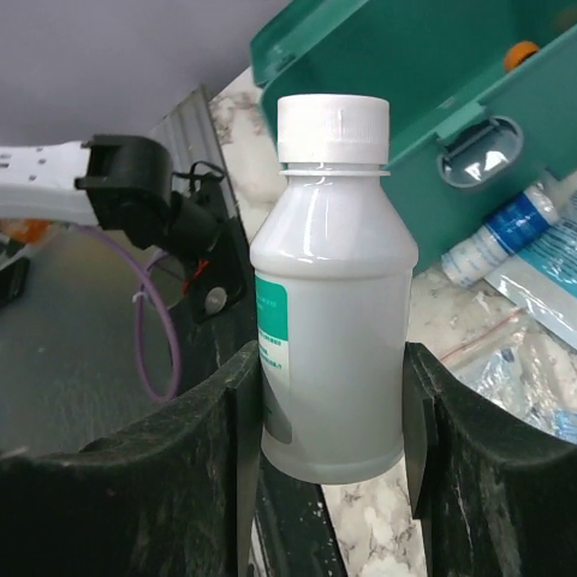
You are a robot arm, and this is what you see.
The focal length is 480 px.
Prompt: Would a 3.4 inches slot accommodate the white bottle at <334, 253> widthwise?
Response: yes

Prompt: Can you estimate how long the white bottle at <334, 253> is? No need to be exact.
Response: End to end, the white bottle at <334, 253> spans about 4 inches.

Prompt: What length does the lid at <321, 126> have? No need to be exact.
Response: The maximum extent of the lid at <321, 126> is roughly 1 inch.

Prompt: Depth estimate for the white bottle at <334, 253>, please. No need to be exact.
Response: Measured from the camera, the white bottle at <334, 253> is 4 inches away.

